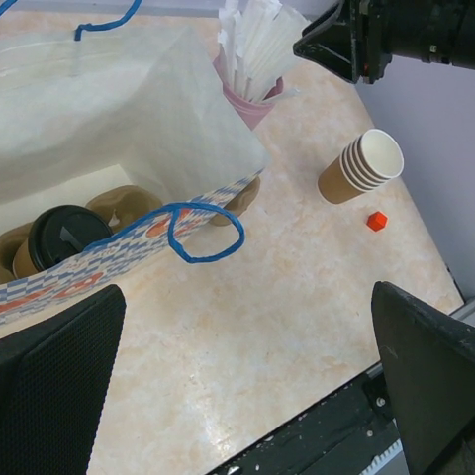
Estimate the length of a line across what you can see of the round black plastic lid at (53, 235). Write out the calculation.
Real size ≈ 7.6 cm
Edges: (28, 249), (97, 214)
Size in the image = √((97 - 28)² + (249 - 214)²) = 77 px
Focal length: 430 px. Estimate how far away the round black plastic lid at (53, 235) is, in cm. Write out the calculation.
Distance = focal length · real size / size in the image = 430 · 7.6 / 77 = 42.4 cm
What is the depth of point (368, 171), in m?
0.673
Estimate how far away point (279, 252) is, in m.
0.703
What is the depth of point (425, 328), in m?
0.104
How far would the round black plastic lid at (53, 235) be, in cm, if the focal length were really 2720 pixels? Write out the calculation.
Distance = focal length · real size / size in the image = 2720 · 7.6 / 77 = 268.5 cm
